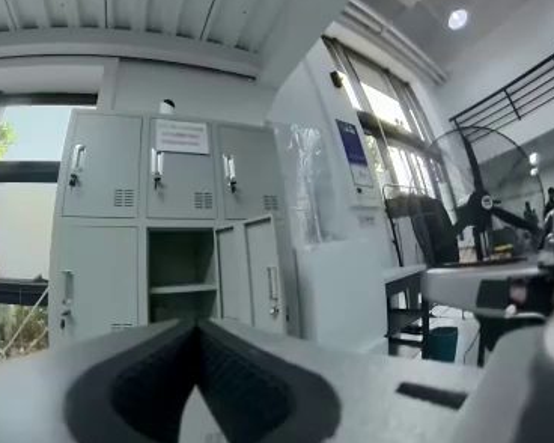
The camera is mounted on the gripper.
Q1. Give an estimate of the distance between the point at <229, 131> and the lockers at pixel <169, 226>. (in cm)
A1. 49.7 cm

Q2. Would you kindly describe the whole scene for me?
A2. A wide-angle view from just behind a dark gripper shows a bright room with white walls and tall windows. Grey metal lockers stand on the left, with one lower compartment open to reveal a shelf. On the right there are a large fan, a dark chair and some tables, with a black railing higher up.

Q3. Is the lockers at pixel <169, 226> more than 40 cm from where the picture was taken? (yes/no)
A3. yes

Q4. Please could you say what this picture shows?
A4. The picture shows a robot or hand-held gripper facing a set of grey metal lockers, one of them open, in a bright room with a fan and tables to the right.

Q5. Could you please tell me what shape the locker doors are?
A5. Rectangular, taller than wide

